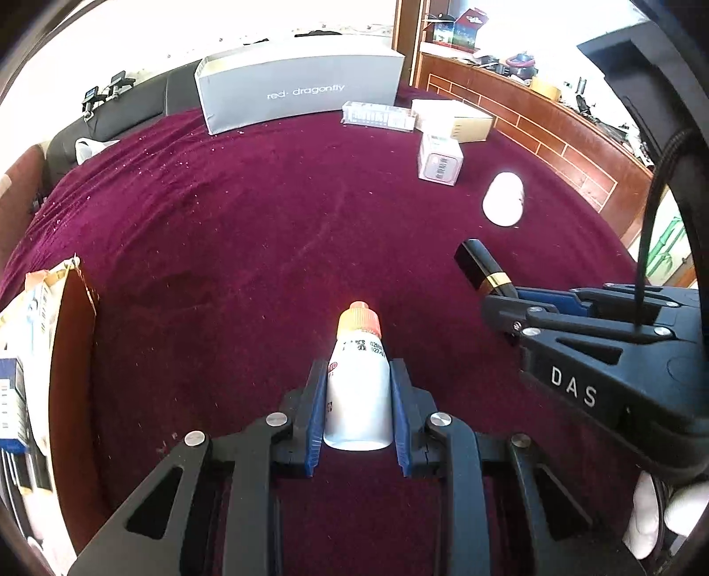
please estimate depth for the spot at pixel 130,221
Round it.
Around 19 cm.
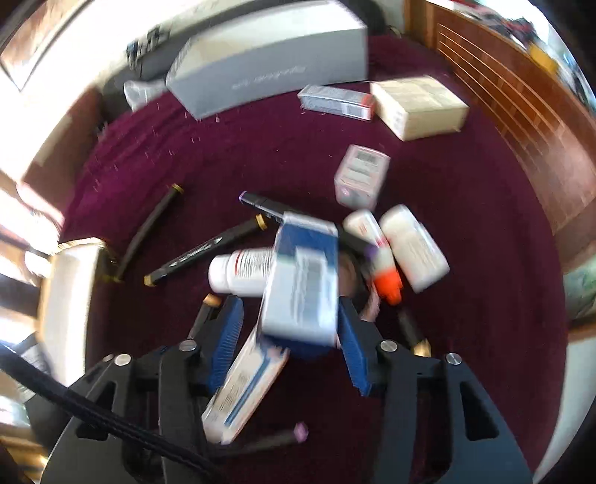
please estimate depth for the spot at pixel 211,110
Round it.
Around 32 cm.
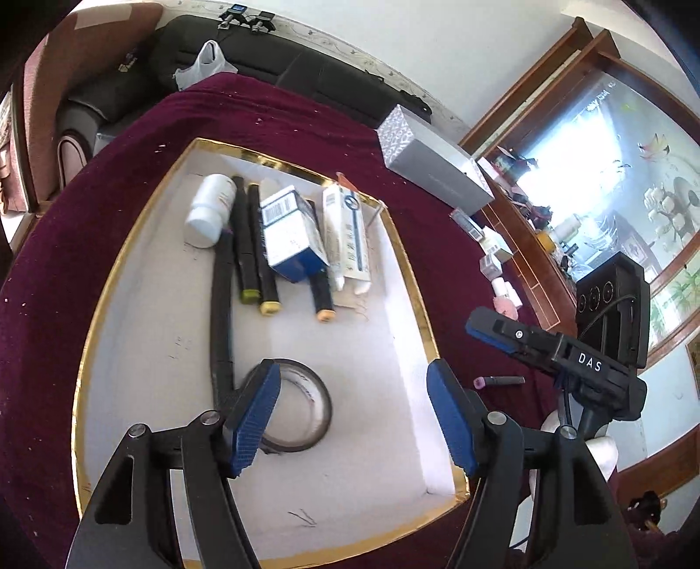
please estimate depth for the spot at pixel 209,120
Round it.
Around 28 cm.
